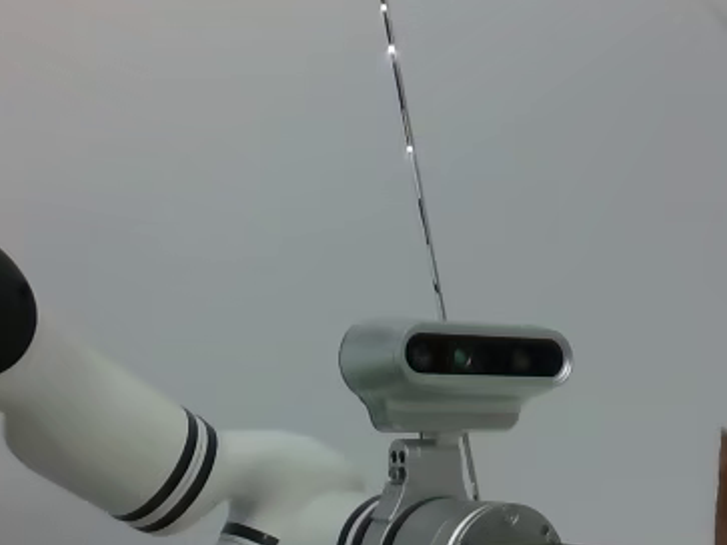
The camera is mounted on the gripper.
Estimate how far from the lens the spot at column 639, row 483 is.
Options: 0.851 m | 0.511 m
0.851 m
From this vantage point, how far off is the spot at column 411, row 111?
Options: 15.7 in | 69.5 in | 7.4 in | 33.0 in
33.0 in
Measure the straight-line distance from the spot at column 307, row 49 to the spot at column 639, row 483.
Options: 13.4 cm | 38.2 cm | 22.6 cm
38.2 cm
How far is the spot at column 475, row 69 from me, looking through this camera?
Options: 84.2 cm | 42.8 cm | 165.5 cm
84.2 cm
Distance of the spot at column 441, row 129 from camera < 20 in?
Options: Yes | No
No
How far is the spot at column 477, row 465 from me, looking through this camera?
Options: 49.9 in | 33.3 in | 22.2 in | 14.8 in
33.3 in
